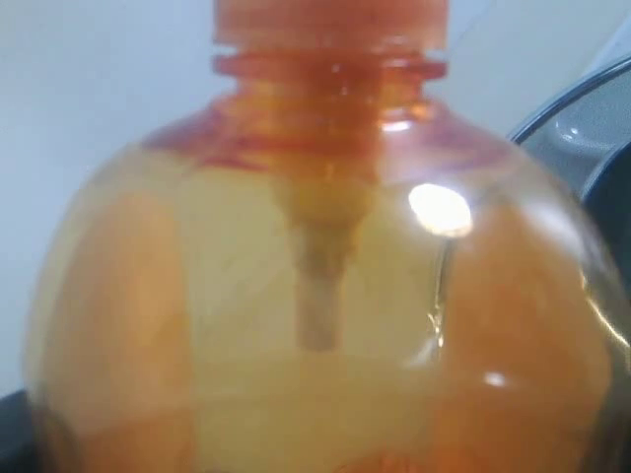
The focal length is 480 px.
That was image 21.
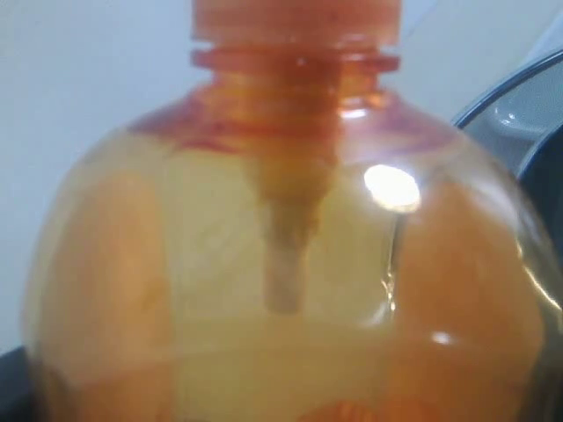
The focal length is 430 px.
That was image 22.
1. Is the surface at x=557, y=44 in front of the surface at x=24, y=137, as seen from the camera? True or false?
False
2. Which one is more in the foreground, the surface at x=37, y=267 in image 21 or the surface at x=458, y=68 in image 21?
The surface at x=37, y=267 in image 21
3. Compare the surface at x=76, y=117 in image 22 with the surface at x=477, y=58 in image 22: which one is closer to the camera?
The surface at x=76, y=117 in image 22
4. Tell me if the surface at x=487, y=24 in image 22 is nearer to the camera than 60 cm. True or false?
True
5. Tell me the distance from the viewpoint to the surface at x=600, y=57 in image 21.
35.1 cm
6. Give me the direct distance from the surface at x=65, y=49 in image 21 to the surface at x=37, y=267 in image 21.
12.4 cm
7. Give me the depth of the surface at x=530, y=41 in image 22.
36.2 cm
